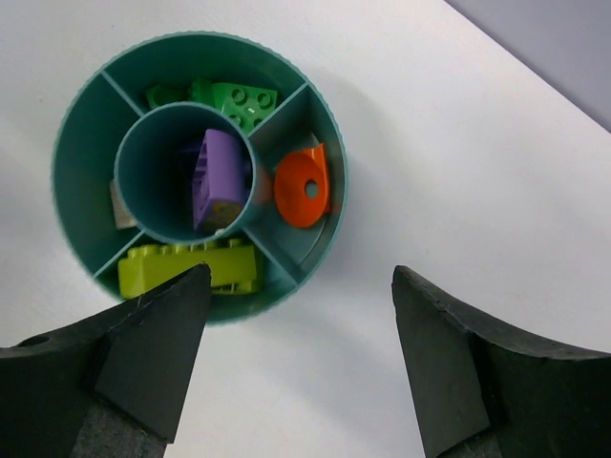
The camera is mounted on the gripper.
Question: Which is the more distant of the purple brick at (218, 177) and the bowl at (81, 162)?
[A] the bowl [B] the purple brick
Answer: [A]

Question: Which is the more distant of pixel (186, 211) and pixel (373, 122)?
[A] pixel (373, 122) [B] pixel (186, 211)
Answer: [A]

Question: Which is the more distant of the lime brick at (166, 266) and the dark green brick at (234, 96)?
[A] the lime brick [B] the dark green brick
Answer: [B]

Question: Which is the more distant of pixel (419, 94) and pixel (164, 432)?
[A] pixel (164, 432) [B] pixel (419, 94)
Answer: [B]

